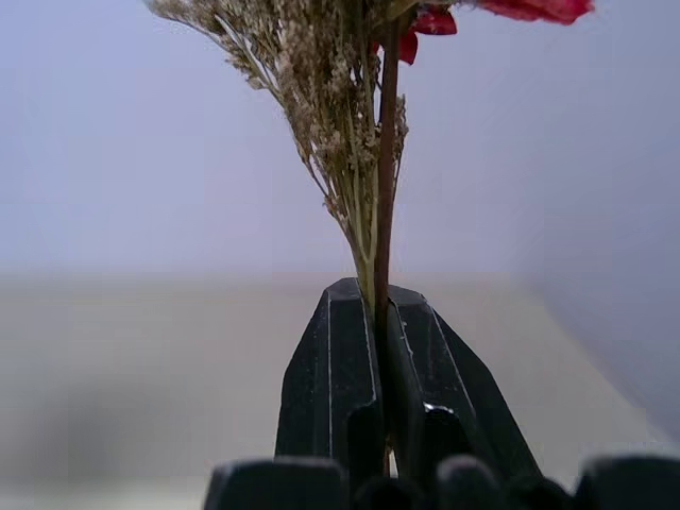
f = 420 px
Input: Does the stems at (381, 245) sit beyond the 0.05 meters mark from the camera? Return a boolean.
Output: true
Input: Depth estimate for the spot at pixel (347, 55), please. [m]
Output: 0.084 meters
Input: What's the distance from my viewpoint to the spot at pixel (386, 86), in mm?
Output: 86 millimeters
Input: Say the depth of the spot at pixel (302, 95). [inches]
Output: 3.4 inches
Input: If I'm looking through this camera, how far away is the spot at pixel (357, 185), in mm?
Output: 87 millimeters
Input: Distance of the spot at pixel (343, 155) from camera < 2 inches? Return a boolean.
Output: false
